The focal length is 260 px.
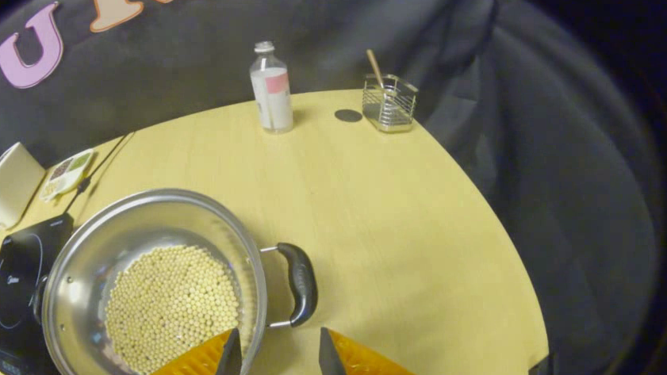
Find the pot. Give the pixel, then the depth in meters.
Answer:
(129,230), 0.232 meters

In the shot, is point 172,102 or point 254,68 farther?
point 172,102

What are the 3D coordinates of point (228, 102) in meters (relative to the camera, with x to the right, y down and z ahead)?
(-0.244, -0.250, 0.563)

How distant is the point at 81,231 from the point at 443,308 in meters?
0.44

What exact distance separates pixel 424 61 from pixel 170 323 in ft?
2.60

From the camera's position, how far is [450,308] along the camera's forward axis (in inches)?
9.42

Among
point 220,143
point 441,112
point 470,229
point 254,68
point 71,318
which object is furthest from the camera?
point 441,112

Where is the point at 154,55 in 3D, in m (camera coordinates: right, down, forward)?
(-0.347, -0.353, 0.378)

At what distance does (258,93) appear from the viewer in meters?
0.40

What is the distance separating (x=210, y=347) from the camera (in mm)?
92

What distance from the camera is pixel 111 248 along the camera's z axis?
219 mm

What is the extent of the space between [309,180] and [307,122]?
0.19 m

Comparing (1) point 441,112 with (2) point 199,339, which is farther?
(1) point 441,112

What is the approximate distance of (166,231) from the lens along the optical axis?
0.26m

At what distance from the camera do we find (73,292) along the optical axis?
0.16m

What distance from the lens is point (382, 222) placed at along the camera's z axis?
0.32 meters

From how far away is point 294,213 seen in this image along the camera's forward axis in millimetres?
323

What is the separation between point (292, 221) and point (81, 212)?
41.9cm
